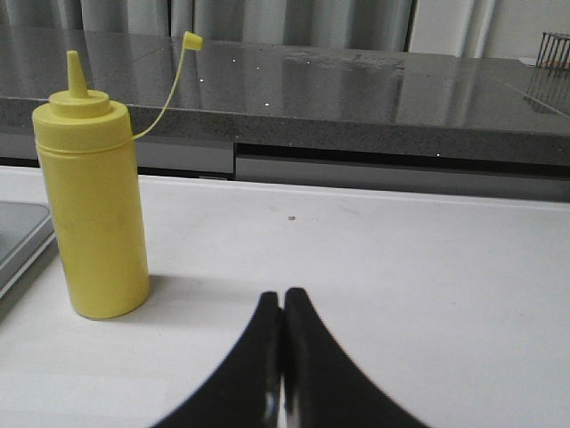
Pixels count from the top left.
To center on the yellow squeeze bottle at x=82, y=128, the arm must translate left.
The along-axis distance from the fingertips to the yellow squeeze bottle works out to 0.18 metres.
